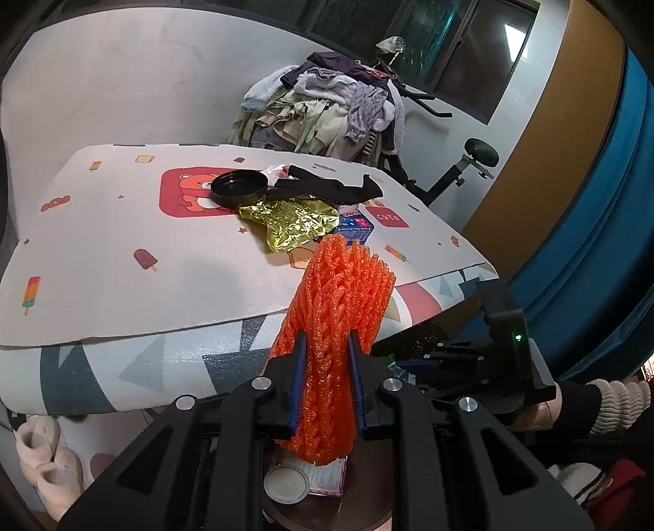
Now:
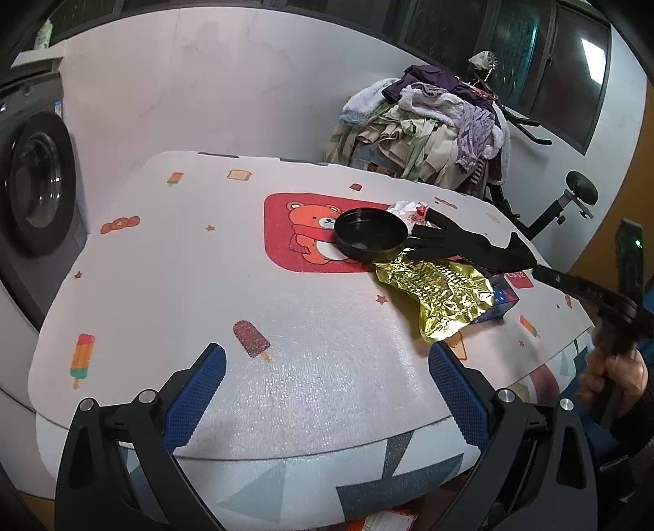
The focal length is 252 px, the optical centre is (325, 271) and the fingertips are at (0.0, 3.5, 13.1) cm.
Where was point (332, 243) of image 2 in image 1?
[210, 198]
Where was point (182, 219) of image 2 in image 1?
[101, 193]
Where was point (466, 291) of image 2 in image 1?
[312, 217]
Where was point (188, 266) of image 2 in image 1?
[105, 222]
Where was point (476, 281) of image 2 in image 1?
[322, 210]
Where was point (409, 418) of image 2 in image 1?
[259, 305]
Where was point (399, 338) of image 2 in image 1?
[255, 253]
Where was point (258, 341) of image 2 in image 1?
[150, 260]
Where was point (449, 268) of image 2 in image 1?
[300, 204]
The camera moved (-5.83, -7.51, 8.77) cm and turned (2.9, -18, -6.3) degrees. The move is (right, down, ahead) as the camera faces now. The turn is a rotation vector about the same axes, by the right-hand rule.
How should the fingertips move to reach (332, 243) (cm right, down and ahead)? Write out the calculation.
In image 1: (210, 198)
Lens distortion: too large to triangulate
Depth ≈ 31.8 cm
Right of the camera = (x − centre x) × depth / focal length = (332 − 325) × 31.8 / 252 = 0.9 cm
Down from the camera = (y − centre y) × depth / focal length = (243 − 271) × 31.8 / 252 = -3.5 cm
From the fingertips = (right, down, depth) − fingertips = (0.9, -3.5, 31.8) − (0.0, 3.5, 13.1) = (0.9, -7.0, 18.7) cm
Between the fingers? no
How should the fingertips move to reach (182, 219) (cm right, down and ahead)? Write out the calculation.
In image 1: (101, 193)
Lens distortion: too large to triangulate
Depth ≈ 28.3 cm
Right of the camera ≈ -18.4 cm
Down from the camera ≈ -6.7 cm
From the fingertips = (right, down, depth) − fingertips = (-18.4, -6.7, 28.3) − (0.0, 3.5, 13.1) = (-18.4, -10.2, 15.2) cm
Between the fingers? no
